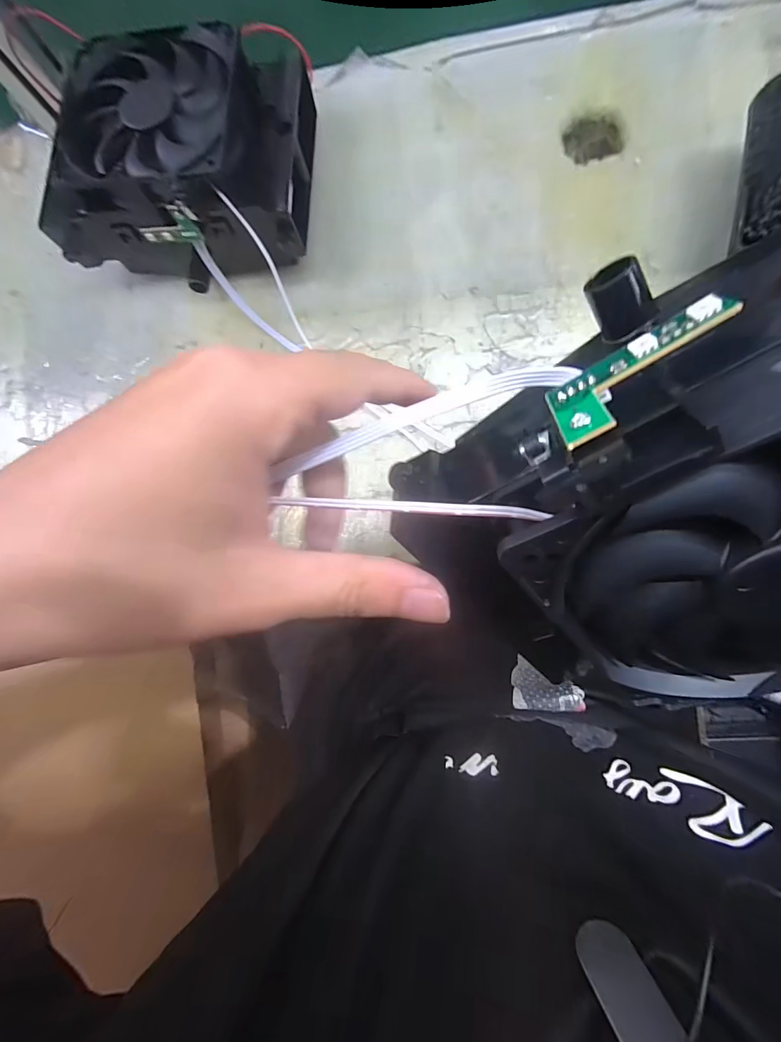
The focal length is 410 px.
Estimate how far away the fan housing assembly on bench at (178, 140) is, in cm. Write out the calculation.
Opposite edges: (49, 157), (313, 156)
True size: about 19.8 cm
Size in pixels = sqrt((313 - 49)^2 + (157 - 156)^2) = 264 px
Distance from the camera = focal length * true size / size in pixels = 410 * 19.8 / 264 = 30.8 cm
